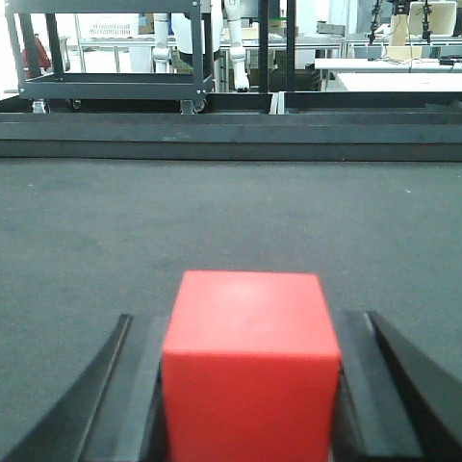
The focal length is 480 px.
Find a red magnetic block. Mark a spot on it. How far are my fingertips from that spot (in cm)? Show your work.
Where the fingertips would meet: at (242, 334), depth ≈ 12.0 cm
Red magnetic block: at (252, 360), depth ≈ 8.7 cm
Ahead = object depth - fingertip depth = 8.7 - 12.0 = -3.3 cm
Right of the fingertips ≈ 0.2 cm
Down from the fingertips ≈ -0.4 cm
Total distance = √(ahead² + right² + down²) = √((-3.3)² + 0.2² + (-0.4)²) = 3.3 cm
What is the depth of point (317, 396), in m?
0.090
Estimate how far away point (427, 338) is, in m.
0.474
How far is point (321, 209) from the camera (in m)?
0.774
